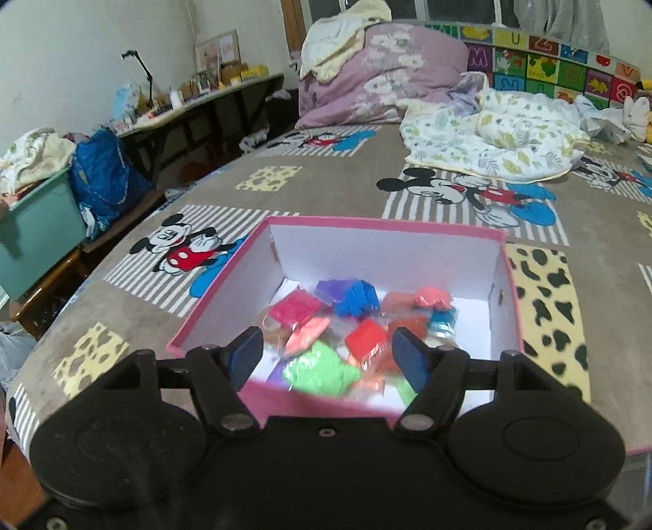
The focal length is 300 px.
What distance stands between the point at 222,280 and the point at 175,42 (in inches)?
81.64

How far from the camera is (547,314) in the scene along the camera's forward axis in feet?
0.999

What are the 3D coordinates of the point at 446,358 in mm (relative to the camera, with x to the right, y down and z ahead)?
(36, 29, 84)

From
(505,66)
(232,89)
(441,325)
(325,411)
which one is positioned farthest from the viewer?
(232,89)

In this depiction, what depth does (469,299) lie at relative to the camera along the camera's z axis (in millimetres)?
346

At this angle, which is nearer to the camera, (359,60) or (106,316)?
(106,316)

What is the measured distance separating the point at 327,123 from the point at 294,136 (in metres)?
0.140

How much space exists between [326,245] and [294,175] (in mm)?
432

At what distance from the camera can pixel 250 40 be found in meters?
1.489

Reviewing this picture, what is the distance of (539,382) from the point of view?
0.064m

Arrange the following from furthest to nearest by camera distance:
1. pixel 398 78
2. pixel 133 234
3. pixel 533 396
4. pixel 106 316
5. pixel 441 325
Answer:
pixel 398 78
pixel 133 234
pixel 106 316
pixel 441 325
pixel 533 396

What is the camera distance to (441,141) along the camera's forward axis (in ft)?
2.432

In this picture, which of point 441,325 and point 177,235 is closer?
point 441,325

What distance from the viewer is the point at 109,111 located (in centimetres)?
115.4

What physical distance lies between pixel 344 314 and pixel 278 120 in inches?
56.46

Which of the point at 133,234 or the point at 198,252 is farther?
the point at 133,234

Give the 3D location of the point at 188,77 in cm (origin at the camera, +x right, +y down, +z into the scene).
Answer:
(-96.6, -128.1, 164.6)

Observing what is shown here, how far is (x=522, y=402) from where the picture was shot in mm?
53

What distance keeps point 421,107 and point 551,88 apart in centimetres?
90.3

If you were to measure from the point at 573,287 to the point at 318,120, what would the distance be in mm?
1016

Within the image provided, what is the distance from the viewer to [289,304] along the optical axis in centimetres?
32.1

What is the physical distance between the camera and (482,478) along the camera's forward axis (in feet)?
0.122

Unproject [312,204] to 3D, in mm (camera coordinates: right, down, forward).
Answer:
(-30, -117, 600)
